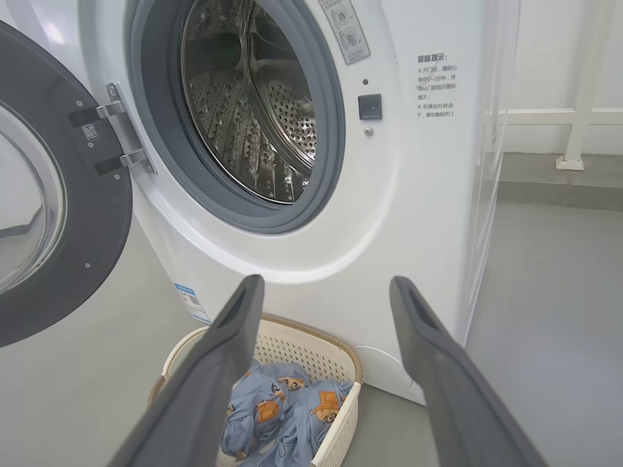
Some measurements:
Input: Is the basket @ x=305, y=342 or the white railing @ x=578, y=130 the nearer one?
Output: The basket
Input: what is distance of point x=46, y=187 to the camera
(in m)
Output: Approx. 0.470 m
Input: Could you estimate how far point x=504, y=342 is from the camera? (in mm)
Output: Approx. 594 mm
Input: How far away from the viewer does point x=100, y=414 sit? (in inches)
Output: Approx. 24.4 in
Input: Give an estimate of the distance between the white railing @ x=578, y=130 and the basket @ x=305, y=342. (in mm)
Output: Approx. 1054 mm
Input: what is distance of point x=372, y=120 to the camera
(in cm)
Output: Approx. 32.3 cm
